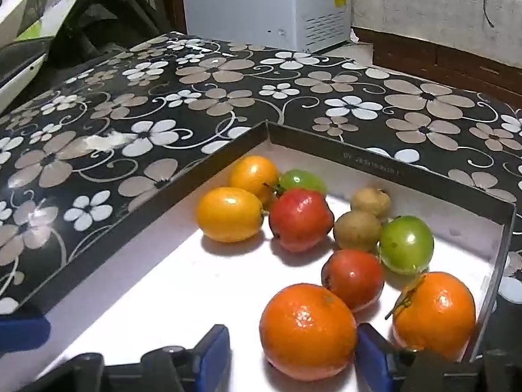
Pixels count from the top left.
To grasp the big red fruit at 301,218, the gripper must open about 3.3 centimetres.
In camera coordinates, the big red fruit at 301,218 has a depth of 20.3 centimetres.
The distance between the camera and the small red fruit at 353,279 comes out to 17.2 centimetres.
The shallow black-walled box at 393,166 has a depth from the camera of 21.9 centimetres.
